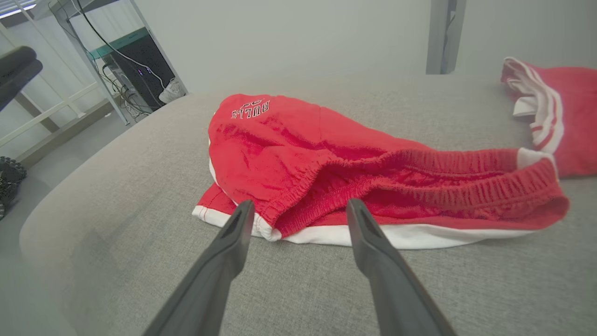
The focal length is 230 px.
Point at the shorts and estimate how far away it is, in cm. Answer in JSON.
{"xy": [289, 149], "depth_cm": 20.9}
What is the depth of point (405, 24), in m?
0.52
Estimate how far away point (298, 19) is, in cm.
60.6
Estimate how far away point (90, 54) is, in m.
1.18
